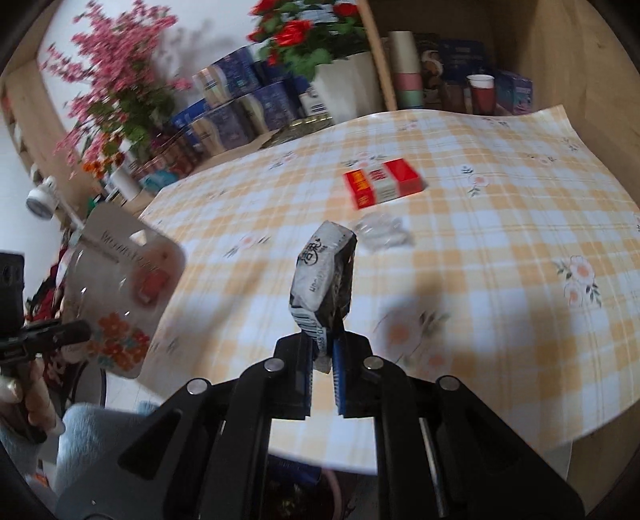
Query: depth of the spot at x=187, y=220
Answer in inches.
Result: 17 inches.
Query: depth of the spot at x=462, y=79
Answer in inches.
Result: 20 inches.
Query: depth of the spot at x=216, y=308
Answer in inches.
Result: 10 inches.
